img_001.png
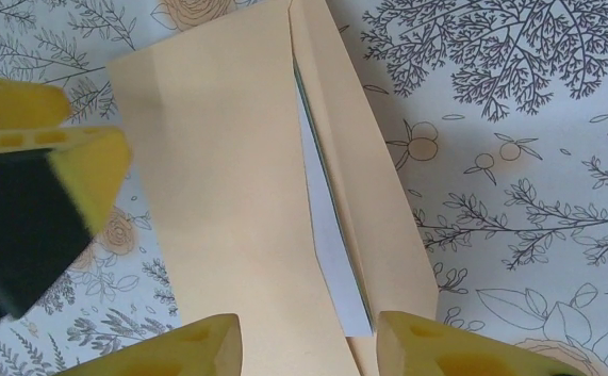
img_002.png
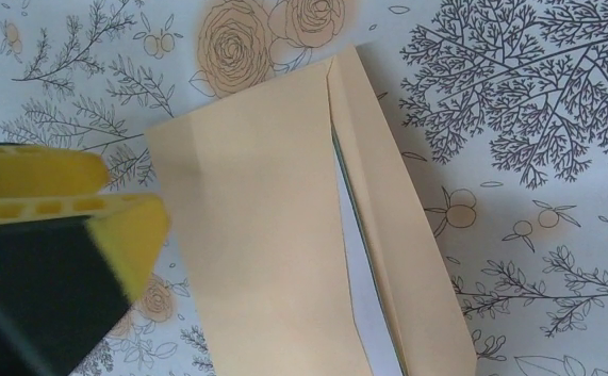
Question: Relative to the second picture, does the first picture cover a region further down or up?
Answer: Down.

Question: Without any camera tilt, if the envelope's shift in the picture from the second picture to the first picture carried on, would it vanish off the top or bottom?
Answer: Top.

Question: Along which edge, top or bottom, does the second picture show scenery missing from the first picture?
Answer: Top.

